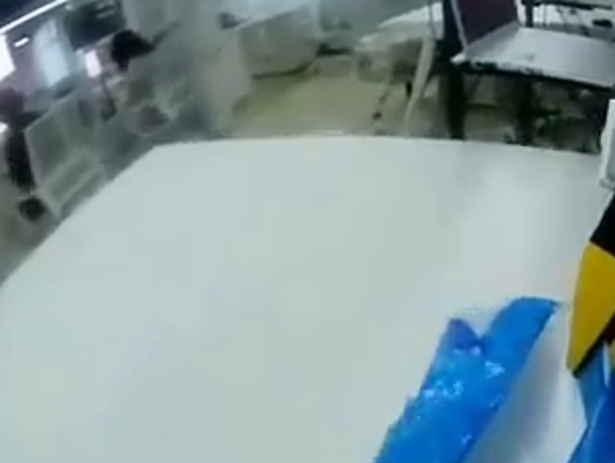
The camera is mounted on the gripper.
Question: Between the packet at (482, 407) and the spot at pixel (102, 376), how much farther out is the latter (inches)?
Answer: 11.9

Question: Between the spot at pixel (137, 25) and the spot at pixel (240, 39), how much farther out is the latter (inches)?
Answer: 32.8

Question: Between the spot at pixel (153, 405) and the spot at pixel (206, 295), how much farther out is the latter (inches)?
Answer: 4.4

Question: Between the spot at pixel (112, 301) and the spot at pixel (149, 84), how much farther out is the latter (inches)?
Answer: 93.7

Question: Measure how far the spot at pixel (206, 295) and the packet at (482, 407) are from each other. Measure in inches.
Answer: 15.7

